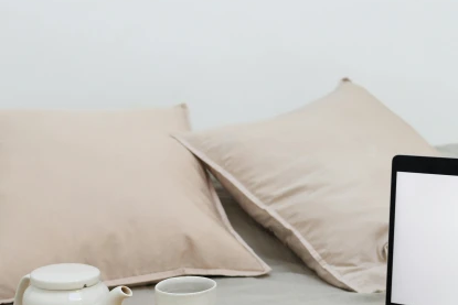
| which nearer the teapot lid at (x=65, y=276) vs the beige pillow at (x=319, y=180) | teapot lid |
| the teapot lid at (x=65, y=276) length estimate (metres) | 0.07 |
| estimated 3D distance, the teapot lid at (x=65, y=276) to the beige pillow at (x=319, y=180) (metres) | 0.56 |
